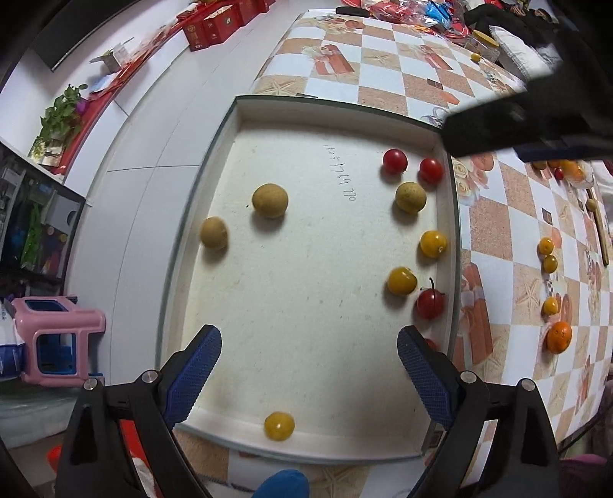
[request] Where along the depth axis is the shallow white tray near <337, 107>, counting from the camera?
[reply] 18 centimetres
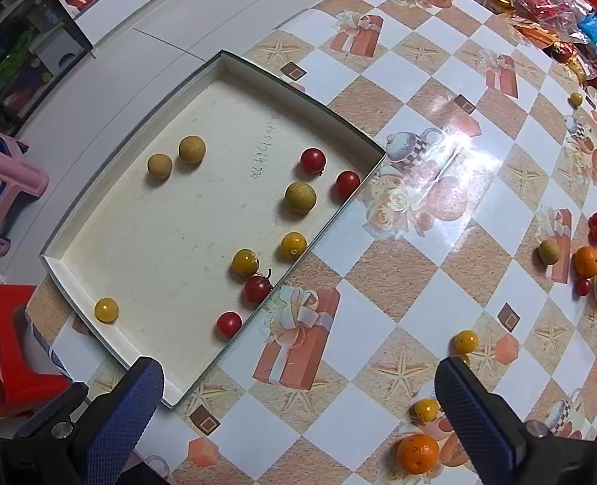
[request] Where along the depth axis is the checkered worktop near <417, 308>, counting from the camera?
[reply] 28 centimetres
